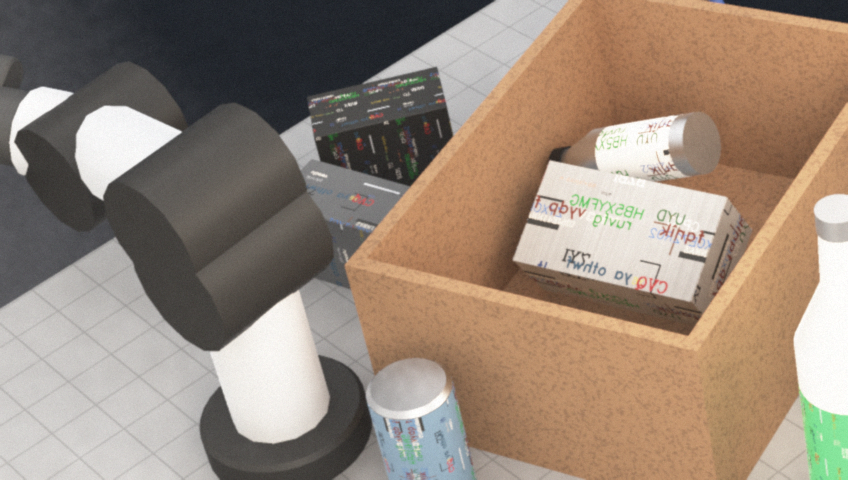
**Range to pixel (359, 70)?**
3.74 meters

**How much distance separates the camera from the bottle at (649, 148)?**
1.90 meters

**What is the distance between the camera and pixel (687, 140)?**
1.88 meters

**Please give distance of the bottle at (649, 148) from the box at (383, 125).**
0.28 meters

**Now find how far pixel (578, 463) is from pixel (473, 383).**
0.10 meters

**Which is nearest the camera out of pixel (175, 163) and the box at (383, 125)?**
pixel (175, 163)

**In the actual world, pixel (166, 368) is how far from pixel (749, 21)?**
0.58 meters

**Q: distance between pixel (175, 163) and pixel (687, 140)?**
0.43 meters

